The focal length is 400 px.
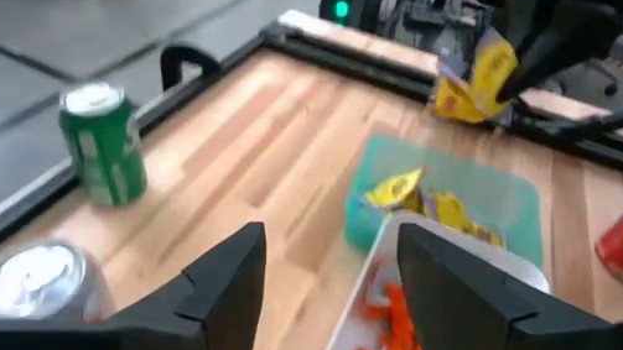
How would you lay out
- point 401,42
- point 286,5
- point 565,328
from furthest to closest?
point 286,5
point 401,42
point 565,328

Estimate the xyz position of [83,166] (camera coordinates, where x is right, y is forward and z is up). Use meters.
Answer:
(-0.216, 0.372, 0.008)

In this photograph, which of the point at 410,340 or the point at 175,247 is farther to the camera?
the point at 175,247

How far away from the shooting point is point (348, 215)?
40.7cm

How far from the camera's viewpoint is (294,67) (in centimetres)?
68.7

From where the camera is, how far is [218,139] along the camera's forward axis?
1.718 ft

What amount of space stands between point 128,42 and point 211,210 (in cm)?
239.3

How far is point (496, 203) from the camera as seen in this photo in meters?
0.468

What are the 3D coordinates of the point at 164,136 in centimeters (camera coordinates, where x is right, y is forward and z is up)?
(-19.1, 51.2, 5.0)

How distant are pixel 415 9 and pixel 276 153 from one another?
8.143 ft

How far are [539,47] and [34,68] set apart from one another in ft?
8.200

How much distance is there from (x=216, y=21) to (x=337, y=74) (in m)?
2.407

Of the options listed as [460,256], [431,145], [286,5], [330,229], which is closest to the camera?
[460,256]

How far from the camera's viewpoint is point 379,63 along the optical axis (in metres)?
0.705

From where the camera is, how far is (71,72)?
83.26 inches

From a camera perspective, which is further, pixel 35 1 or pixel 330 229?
pixel 35 1

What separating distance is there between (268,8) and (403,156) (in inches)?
115.22

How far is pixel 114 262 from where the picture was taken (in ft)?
1.225

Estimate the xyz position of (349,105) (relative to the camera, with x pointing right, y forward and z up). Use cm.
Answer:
(5.9, 62.3, 10.7)

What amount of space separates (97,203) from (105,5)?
292.8cm

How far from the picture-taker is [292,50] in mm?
704

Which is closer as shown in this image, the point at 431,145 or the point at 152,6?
the point at 431,145

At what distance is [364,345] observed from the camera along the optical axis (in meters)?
0.339
